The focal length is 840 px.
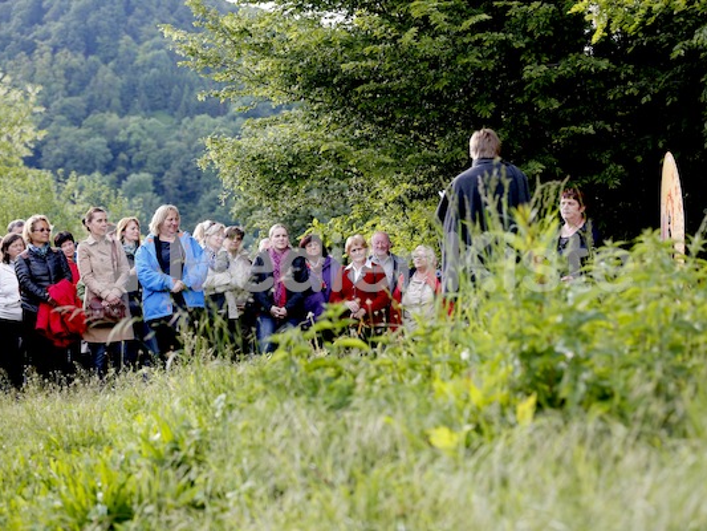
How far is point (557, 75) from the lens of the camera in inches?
515

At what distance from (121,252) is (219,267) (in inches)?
47.7

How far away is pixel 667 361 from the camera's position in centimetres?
335

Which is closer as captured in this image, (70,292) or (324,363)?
(324,363)

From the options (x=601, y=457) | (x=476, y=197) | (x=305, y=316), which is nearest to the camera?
(x=601, y=457)

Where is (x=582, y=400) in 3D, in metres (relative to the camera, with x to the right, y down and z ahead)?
(0.91, 0.53, 3.31)

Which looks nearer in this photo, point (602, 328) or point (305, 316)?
point (602, 328)

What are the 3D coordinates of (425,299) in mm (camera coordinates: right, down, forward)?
(759, 358, 8850)

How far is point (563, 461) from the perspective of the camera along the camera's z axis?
293cm

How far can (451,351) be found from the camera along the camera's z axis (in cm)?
425

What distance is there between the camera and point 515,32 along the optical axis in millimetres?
13494

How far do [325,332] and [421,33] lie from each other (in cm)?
863

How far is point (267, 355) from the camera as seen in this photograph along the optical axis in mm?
6127

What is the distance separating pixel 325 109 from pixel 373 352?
464 inches

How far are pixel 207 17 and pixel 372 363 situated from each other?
14.1 m

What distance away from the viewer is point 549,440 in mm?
3016

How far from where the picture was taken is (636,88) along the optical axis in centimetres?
1305

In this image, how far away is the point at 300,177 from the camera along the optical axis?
54.6 feet

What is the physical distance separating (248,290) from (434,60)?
655 centimetres

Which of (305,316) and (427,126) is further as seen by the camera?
(427,126)

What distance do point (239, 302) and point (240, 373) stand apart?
4602mm

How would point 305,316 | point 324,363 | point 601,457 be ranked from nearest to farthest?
point 601,457 < point 324,363 < point 305,316

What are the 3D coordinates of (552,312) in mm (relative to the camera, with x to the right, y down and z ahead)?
(842, 199, 3537)
